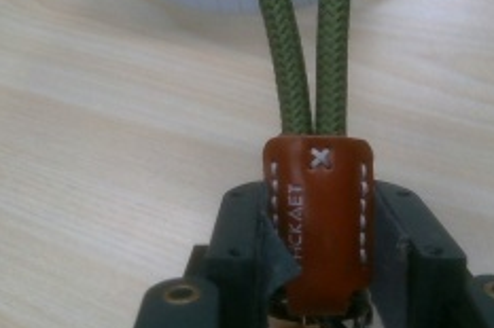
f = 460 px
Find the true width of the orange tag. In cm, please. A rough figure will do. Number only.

2

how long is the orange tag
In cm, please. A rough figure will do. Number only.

3

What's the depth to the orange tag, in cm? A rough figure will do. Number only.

8

